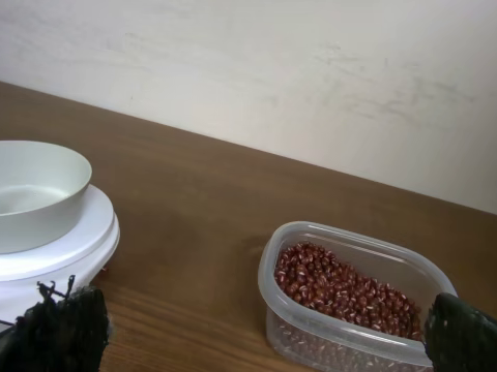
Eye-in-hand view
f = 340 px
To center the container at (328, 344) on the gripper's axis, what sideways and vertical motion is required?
4.1 cm right and 13.5 cm down

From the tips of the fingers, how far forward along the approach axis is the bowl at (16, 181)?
21.6 cm

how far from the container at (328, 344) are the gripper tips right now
17.3 cm

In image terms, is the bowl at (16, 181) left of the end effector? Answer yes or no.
yes

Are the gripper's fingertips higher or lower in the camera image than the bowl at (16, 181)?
lower

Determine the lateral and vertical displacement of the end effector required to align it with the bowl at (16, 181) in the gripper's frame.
24.4 cm left and 5.7 cm down

